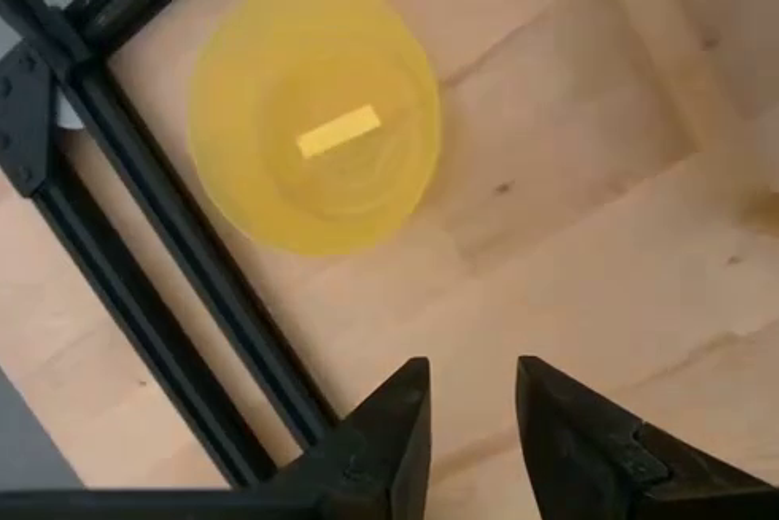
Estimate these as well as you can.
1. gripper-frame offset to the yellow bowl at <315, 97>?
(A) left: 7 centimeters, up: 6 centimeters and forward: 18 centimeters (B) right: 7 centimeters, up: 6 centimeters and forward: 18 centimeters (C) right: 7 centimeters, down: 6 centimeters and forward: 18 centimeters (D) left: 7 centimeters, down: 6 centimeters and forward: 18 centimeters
A
